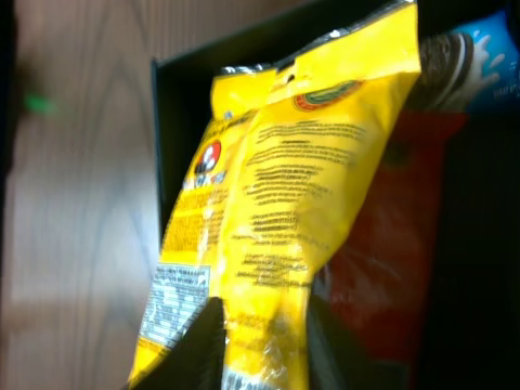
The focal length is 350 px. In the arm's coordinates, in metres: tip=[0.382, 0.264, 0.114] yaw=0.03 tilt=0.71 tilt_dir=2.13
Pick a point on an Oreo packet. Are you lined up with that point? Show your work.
Oreo packet: pixel (482, 77)
Going straight down, the gripper lands at: (258, 322)
Offset right in the picture: about 0.072 m
Offset up in the picture: about 0.095 m
Picture right, in the arm's axes = (cos(yaw), sin(yaw)) = (cos(0.03), sin(0.03)) = (1.000, 0.030)
Picture up, in the arm's axes = (-sin(yaw), cos(yaw)) = (-0.030, 1.000)
Move = offset right * picture right + offset up * picture up = 0.072 * (1.000, 0.030) + 0.095 * (-0.030, 1.000) = (0.069, 0.097) m
New position = tip + move = (0.382, 0.264) + (0.069, 0.097) = (0.451, 0.361) m
Length of the move = sqrt(0.069^2 + 0.097^2) = 0.119 m
Lined up (within 0.02 m)? 0.119 >= 0.02, so no
